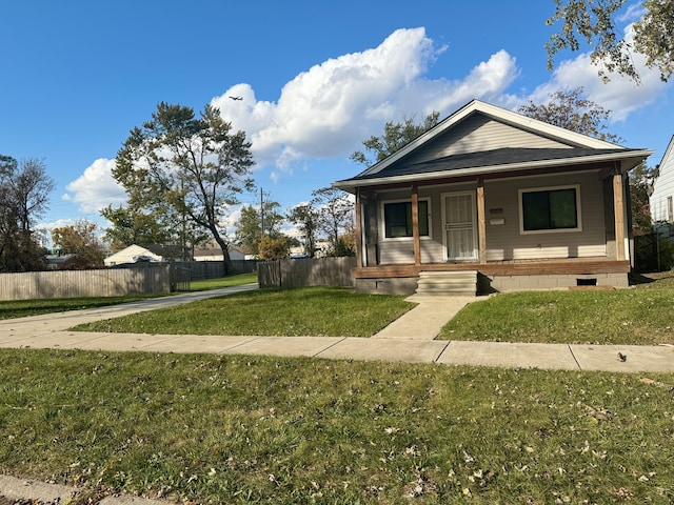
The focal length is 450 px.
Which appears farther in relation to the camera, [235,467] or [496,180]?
[496,180]

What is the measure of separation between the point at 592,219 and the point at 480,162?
3.74 m

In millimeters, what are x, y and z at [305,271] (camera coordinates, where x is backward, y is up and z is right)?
(-18031, -772, -1231)

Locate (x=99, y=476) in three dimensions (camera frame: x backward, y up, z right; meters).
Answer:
(-3.11, -1.53, -1.62)

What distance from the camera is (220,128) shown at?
39.5 meters

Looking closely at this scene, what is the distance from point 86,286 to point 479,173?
61.4ft

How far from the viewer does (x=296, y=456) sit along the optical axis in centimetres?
321

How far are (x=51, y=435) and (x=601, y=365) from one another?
17.9ft

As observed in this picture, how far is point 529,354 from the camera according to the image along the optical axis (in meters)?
5.69

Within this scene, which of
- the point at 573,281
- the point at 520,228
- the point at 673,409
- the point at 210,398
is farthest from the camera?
the point at 520,228

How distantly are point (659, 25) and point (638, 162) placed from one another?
3266 mm

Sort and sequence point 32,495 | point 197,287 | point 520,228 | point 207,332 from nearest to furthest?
point 32,495
point 207,332
point 520,228
point 197,287

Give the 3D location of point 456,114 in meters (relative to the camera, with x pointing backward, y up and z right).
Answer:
(-14.57, 4.43, 3.83)

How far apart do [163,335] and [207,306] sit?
363 centimetres

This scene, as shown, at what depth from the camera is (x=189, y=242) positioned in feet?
157

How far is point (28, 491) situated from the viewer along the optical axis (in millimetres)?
2990

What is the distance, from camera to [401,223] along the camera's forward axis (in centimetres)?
1484

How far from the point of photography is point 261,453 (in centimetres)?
328

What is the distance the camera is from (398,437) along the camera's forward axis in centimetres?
341

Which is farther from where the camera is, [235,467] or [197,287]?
[197,287]

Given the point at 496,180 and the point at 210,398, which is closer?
the point at 210,398

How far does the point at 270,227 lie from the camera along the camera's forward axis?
5578 centimetres

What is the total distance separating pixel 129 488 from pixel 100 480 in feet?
0.88
